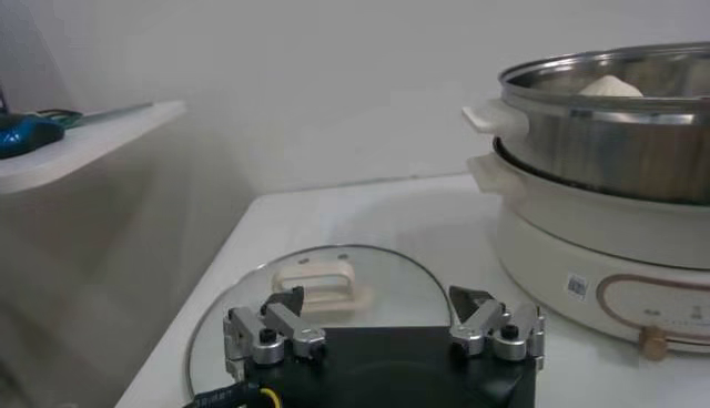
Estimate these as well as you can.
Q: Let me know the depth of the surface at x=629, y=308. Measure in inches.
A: 11.8 in
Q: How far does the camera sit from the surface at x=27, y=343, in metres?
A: 0.977 m
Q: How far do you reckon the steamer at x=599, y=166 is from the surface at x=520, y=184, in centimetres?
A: 7.6 cm
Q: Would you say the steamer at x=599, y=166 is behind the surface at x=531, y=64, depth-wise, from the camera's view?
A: no
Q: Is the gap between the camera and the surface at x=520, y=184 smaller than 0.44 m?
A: yes
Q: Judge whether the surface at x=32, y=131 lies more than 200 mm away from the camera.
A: yes
